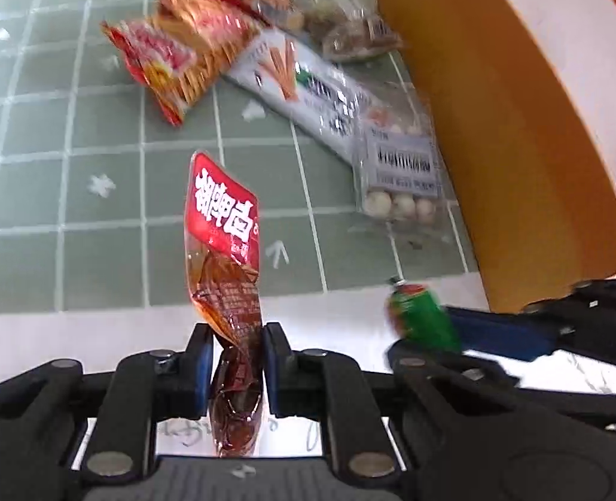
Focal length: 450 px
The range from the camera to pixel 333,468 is 63 mm.
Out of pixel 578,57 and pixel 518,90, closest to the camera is pixel 518,90.
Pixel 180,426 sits 199 mm from the camera.
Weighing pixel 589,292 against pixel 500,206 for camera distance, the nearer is pixel 589,292.
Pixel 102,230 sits 225 mm from the camera.
